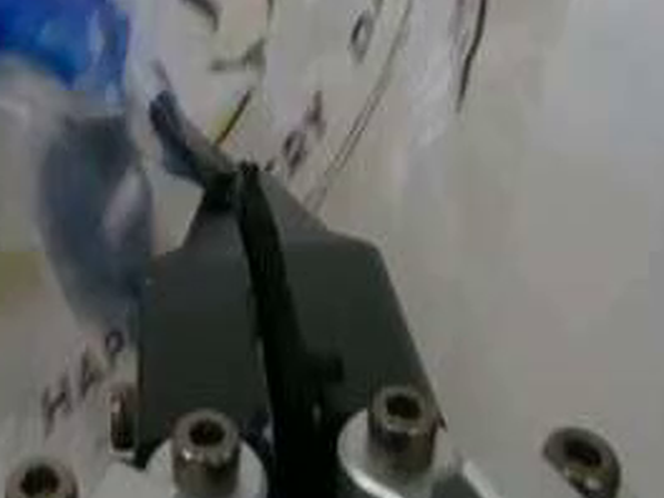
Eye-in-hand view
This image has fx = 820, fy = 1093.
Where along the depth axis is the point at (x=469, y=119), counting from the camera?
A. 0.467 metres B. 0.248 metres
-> A
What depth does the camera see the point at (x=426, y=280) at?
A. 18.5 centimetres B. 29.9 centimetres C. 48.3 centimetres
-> C
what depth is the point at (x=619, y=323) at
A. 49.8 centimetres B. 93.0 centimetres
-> A
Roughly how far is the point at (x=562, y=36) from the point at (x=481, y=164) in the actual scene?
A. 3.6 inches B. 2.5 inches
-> B
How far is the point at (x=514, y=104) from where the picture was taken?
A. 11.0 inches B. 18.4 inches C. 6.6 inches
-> B
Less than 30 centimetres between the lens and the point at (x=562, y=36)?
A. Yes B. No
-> B
